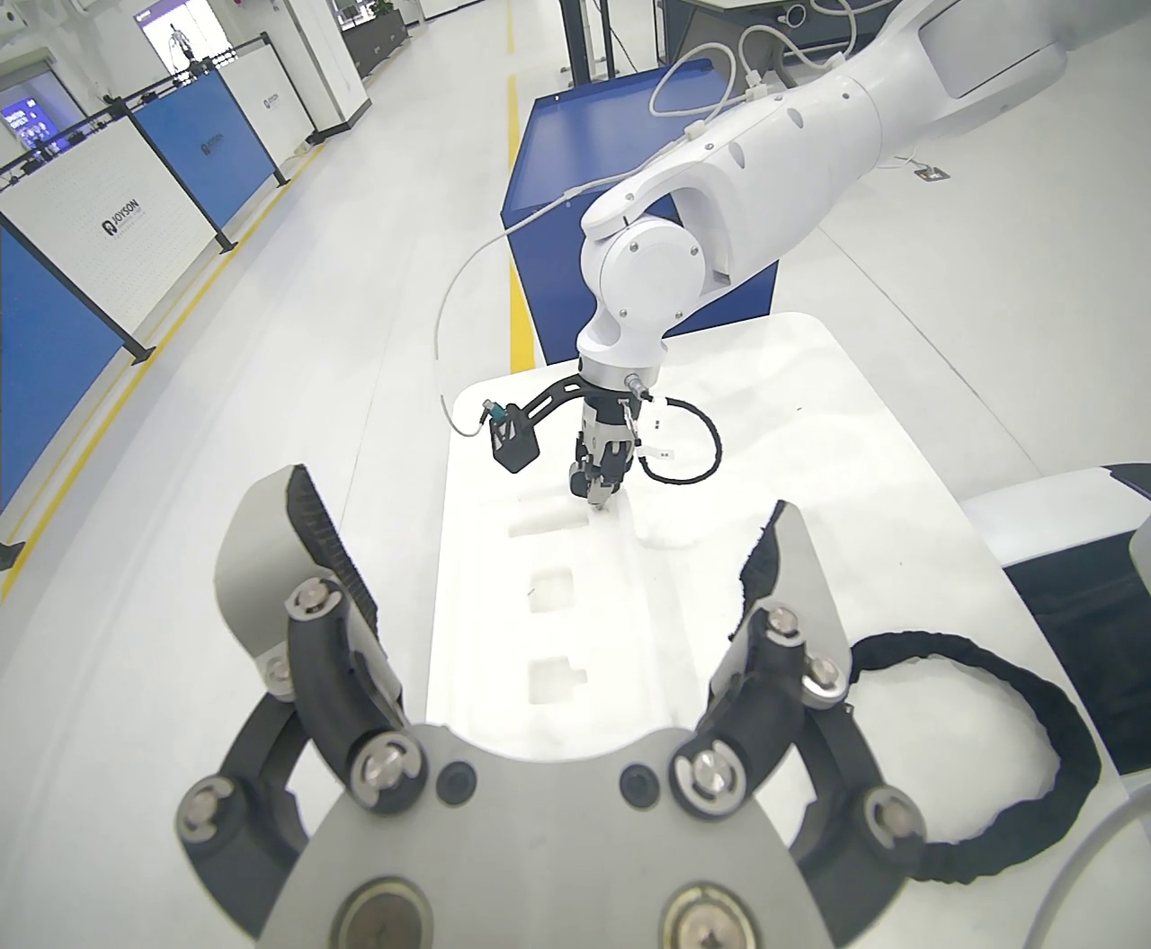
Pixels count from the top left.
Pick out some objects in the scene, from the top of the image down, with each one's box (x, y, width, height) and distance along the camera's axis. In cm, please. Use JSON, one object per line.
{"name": "black planter box", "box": [343, 10, 65, 68], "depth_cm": 514.5}
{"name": "white partition panel", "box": [219, 45, 96, 121], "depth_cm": 392.6}
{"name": "blue partition panel", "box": [502, 60, 275, 303], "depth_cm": 79.1}
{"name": "blue partition panel", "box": [135, 72, 139, 156], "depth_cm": 323.2}

